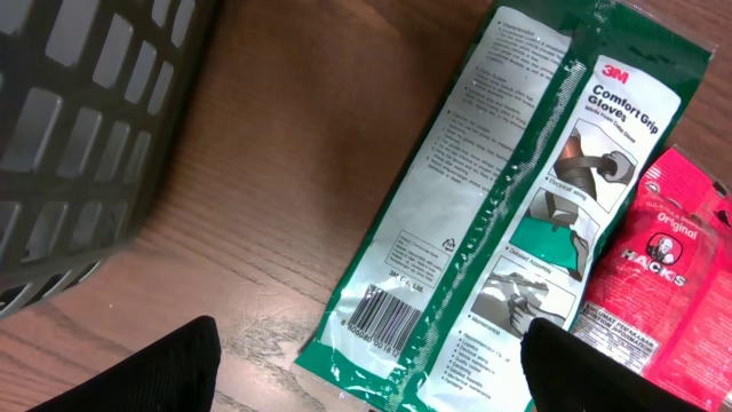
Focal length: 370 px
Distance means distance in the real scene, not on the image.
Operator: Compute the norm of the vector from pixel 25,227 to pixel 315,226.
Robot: 136 millimetres.
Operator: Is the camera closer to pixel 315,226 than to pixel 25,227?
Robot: No.
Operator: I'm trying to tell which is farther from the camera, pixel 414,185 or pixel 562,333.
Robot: Pixel 414,185.
